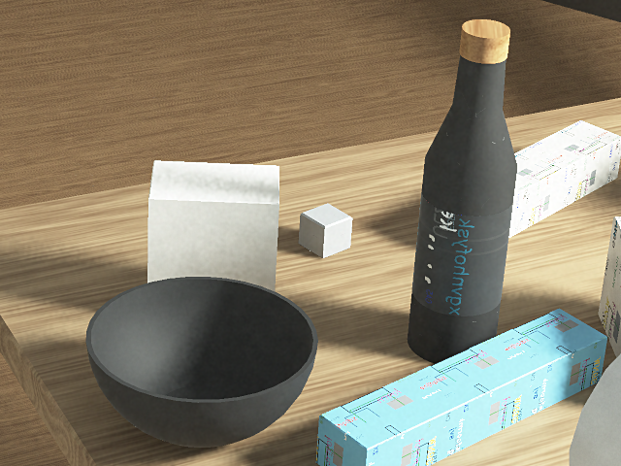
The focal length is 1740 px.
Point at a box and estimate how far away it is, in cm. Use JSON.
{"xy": [213, 221], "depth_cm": 115.7}
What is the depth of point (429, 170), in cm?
111.4
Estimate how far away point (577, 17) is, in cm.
408.8
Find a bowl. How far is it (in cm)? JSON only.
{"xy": [201, 357], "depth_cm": 113.5}
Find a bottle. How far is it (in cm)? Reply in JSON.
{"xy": [465, 206], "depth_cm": 110.6}
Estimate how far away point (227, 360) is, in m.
1.133
